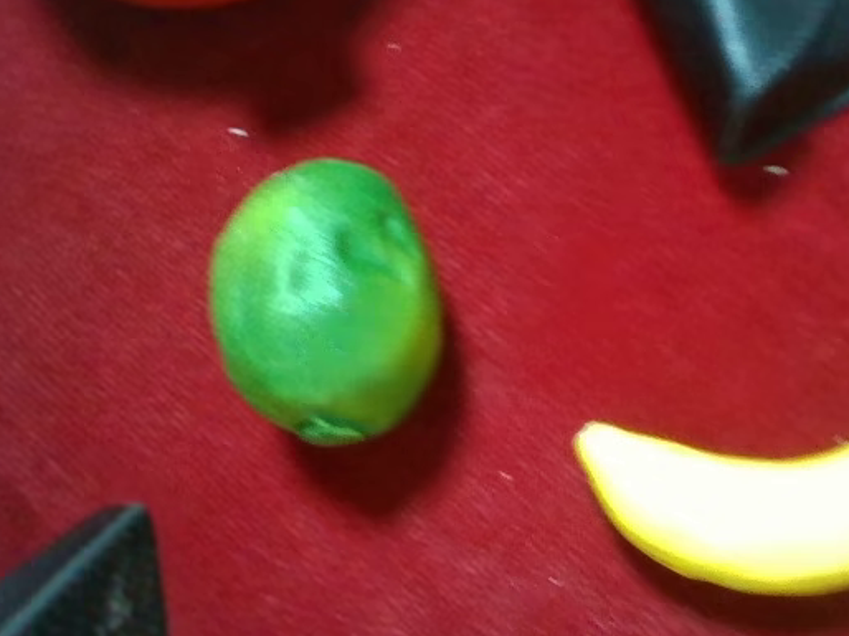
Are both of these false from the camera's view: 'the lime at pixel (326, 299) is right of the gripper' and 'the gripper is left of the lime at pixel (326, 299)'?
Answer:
yes
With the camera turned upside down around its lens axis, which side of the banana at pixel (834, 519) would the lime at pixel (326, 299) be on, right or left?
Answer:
right
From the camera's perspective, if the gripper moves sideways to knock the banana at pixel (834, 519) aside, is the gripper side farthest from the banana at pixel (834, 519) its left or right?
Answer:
left
